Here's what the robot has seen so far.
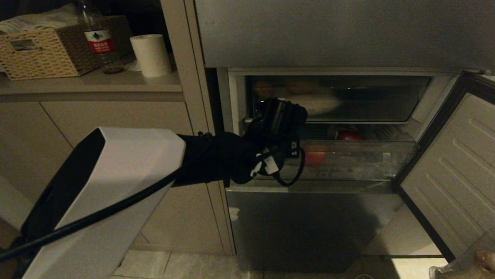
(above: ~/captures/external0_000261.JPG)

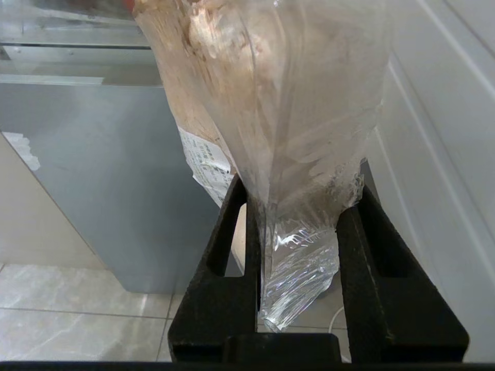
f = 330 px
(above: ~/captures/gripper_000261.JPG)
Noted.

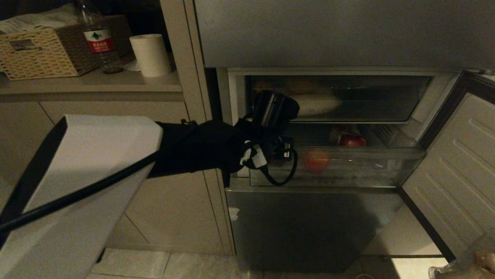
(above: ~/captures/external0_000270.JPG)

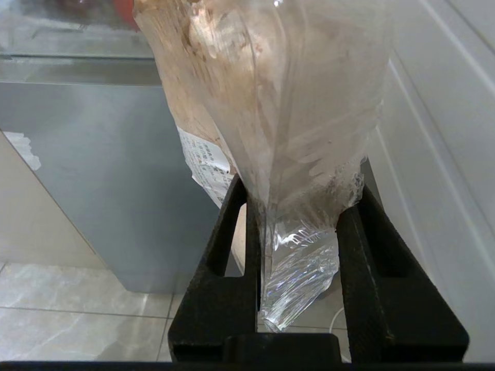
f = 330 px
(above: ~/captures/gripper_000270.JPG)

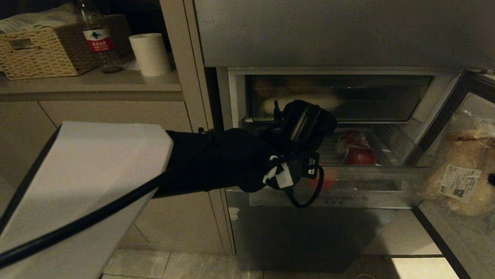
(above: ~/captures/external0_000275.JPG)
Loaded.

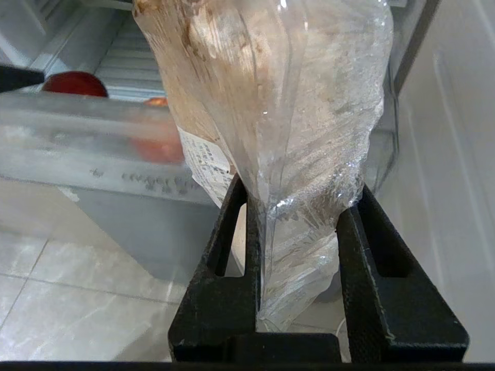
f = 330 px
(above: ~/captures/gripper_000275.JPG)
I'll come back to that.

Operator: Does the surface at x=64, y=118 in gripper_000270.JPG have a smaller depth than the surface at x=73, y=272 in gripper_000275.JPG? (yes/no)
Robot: Yes
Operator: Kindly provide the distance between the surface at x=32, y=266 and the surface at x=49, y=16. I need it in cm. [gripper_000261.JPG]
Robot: 95.6
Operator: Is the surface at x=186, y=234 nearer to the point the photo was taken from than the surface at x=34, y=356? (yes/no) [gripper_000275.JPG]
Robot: Yes
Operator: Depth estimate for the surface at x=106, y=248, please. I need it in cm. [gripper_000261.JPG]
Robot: 89.2
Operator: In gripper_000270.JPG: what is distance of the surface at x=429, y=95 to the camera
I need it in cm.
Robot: 23.3
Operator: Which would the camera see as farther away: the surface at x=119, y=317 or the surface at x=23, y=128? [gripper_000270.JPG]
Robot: surface at x=119, y=317
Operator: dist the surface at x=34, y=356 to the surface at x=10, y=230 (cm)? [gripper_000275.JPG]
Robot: 48.0
